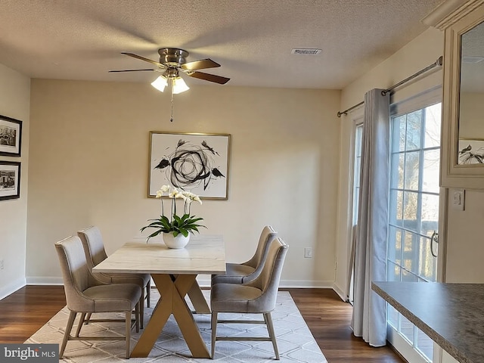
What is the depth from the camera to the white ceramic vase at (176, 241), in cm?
346.9
